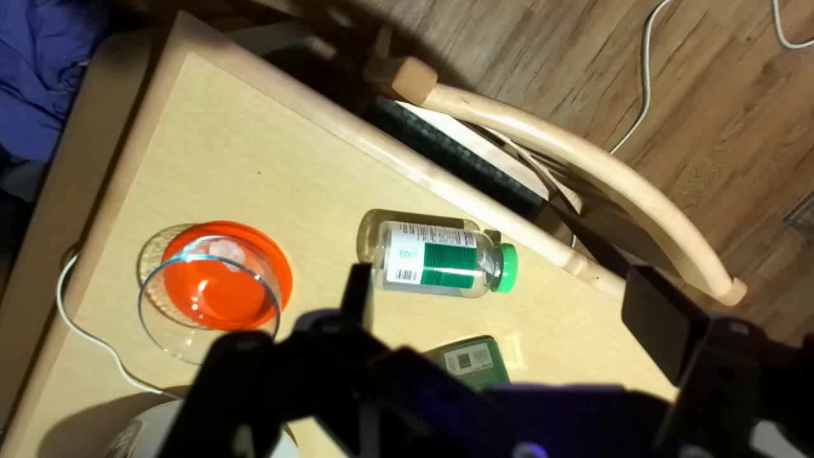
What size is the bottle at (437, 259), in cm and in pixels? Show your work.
True size ≈ 16.1 cm
Opposite edges: (376, 254), (517, 267)
Size in the image = sqrt((517 - 376)^2 + (267 - 254)^2) = 142 px
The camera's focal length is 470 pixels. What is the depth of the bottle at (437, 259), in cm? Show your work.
Distance = focal length * true size / size in the image = 470 * 16.1 / 142 = 53.3 cm
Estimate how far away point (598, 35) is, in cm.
129.9
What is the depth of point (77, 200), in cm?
59.5
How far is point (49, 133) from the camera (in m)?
0.766
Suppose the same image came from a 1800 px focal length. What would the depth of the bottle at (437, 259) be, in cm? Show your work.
Distance = focal length * true size / size in the image = 1800 * 16.1 / 142 = 204.1 cm
